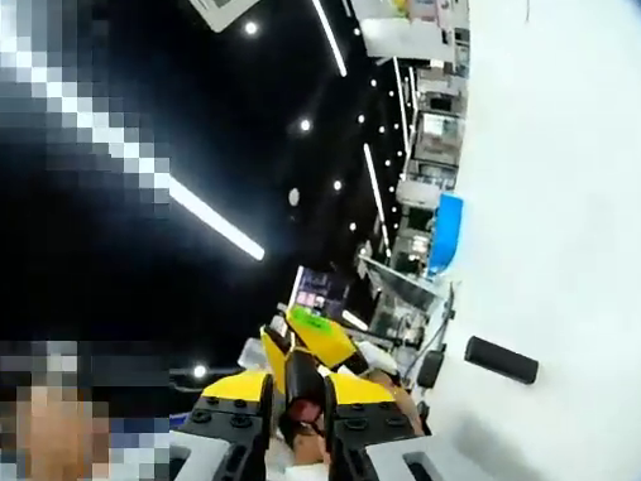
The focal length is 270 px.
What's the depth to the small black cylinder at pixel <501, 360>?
11 centimetres.

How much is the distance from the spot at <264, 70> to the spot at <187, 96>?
110 centimetres.

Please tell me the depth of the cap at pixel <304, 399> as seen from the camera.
9 centimetres.

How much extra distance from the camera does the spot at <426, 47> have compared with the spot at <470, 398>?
348 centimetres.

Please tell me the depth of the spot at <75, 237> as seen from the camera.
148 centimetres.

